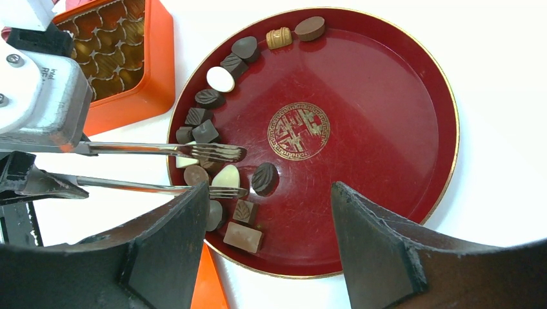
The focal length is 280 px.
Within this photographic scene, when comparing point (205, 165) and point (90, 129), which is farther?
point (90, 129)

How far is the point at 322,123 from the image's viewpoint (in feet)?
0.996

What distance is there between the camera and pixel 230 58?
34.9 centimetres

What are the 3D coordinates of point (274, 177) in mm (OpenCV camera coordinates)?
(2, 23, 292)

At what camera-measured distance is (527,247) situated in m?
0.038

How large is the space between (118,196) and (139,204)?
0.035 meters

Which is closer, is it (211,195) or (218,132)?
(211,195)

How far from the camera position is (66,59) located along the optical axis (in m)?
0.128

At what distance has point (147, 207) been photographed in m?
0.334

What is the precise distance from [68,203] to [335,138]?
35.6 centimetres

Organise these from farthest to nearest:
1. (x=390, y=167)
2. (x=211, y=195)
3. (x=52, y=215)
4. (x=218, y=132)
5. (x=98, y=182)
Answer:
(x=52, y=215) > (x=218, y=132) > (x=211, y=195) > (x=390, y=167) > (x=98, y=182)

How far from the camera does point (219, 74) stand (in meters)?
0.341

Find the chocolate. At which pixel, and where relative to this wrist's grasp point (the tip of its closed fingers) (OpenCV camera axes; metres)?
[206, 132], offset (-0.074, -0.043, 0.172)

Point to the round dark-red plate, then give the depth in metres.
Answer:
[361,167], 0.277 metres

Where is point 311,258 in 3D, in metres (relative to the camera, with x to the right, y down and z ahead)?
(0.037, 0.097, 0.262)

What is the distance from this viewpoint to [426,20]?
31.7 cm

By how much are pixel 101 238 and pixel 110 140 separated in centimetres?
36.0

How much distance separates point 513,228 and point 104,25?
54.9 cm

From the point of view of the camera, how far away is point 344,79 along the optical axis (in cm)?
31.4
